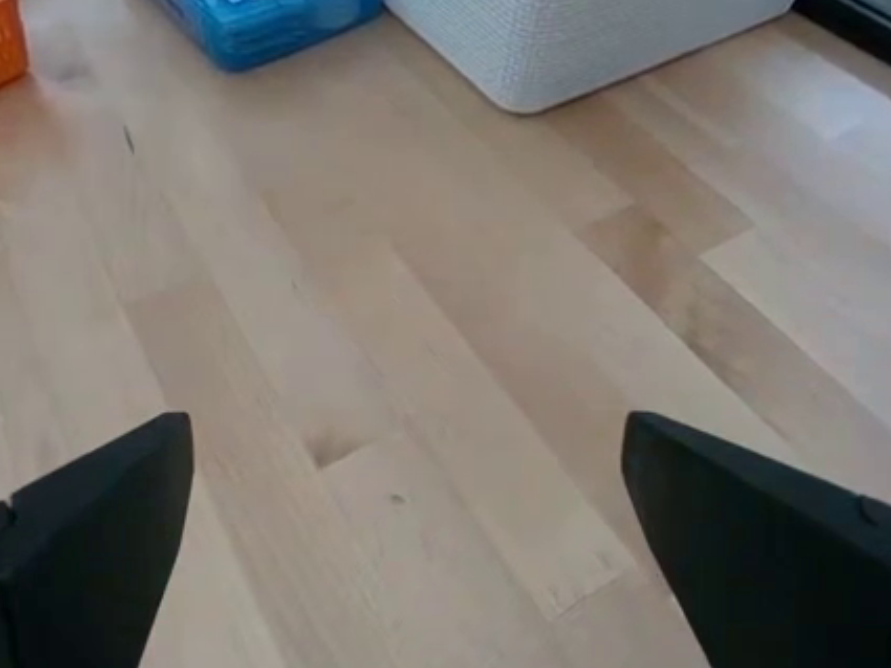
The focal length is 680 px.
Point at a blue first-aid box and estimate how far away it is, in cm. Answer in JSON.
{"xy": [261, 5], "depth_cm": 43.7}
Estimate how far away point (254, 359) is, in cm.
32.9
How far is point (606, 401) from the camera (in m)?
0.31
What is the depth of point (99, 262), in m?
0.37
